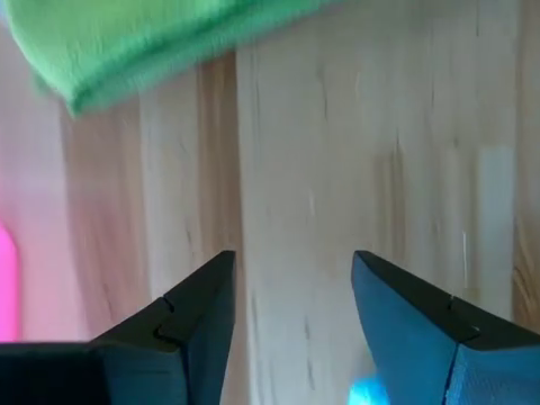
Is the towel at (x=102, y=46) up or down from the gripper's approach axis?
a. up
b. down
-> a. up
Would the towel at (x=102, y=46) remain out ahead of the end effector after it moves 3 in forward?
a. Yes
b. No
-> b. No
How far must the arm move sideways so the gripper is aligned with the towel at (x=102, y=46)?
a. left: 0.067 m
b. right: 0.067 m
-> a. left: 0.067 m
